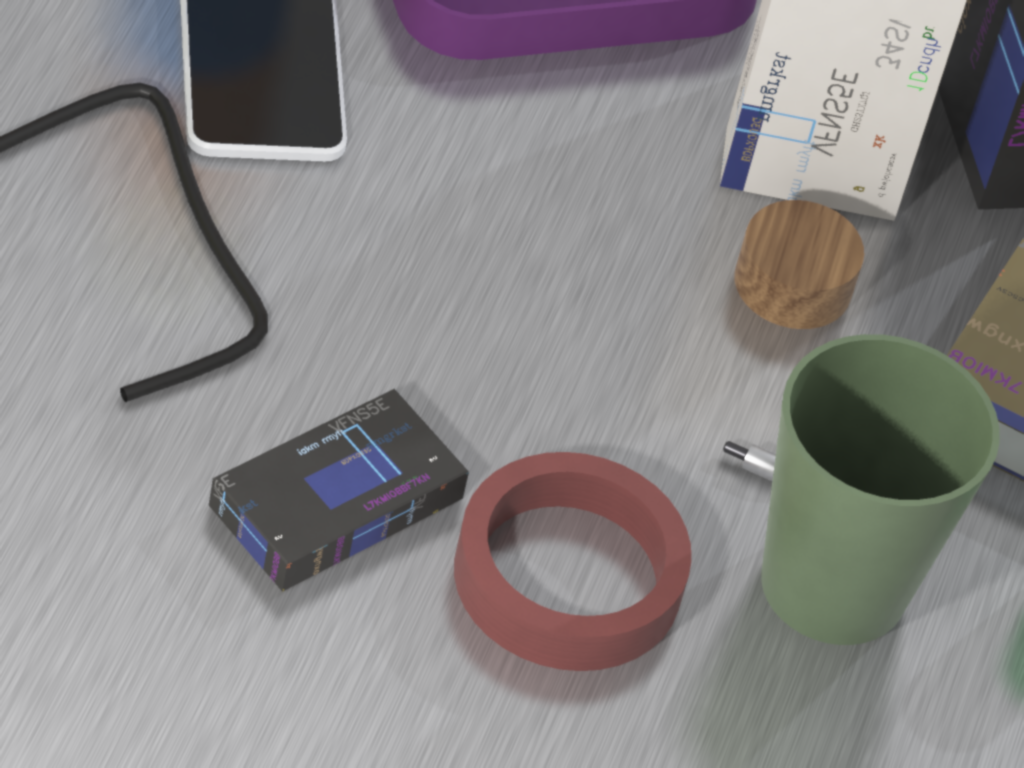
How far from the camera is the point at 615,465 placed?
5.976 feet

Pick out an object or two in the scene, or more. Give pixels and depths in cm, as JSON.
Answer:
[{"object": "cylinder", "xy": [799, 264], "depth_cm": 190.9}]

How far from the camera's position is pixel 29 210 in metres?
1.896

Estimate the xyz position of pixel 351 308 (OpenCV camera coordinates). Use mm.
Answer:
(-71, -33, 1888)

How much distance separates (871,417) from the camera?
5.906ft

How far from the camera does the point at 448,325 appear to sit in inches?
74.41

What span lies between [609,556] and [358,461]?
114mm

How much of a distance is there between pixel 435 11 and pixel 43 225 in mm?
218

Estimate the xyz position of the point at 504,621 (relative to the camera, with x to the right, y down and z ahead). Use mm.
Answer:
(-3, 98, 1769)

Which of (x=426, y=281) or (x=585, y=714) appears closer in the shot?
(x=585, y=714)

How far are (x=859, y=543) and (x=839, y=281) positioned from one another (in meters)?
0.199

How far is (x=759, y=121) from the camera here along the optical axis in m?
1.934

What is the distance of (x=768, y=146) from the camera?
194.5cm

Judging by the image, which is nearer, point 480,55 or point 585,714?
point 585,714

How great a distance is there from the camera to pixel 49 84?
6.387 feet

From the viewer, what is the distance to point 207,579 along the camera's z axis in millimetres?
1780

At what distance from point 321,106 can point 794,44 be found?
0.221m
